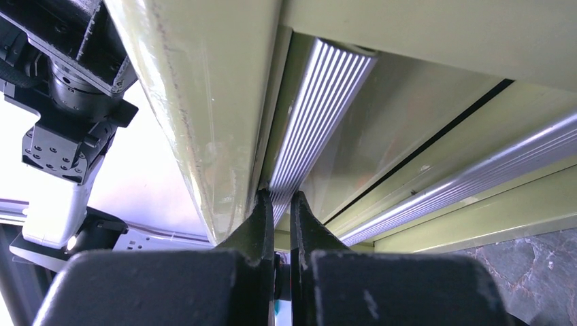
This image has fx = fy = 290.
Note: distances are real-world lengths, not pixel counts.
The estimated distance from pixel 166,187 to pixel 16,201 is 33 cm.
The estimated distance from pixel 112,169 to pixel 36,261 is 37 cm.
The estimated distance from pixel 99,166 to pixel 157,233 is 54 cm.
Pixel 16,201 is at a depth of 68 cm.
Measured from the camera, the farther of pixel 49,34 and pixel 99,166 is pixel 99,166.
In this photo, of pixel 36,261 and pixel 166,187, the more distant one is pixel 166,187.
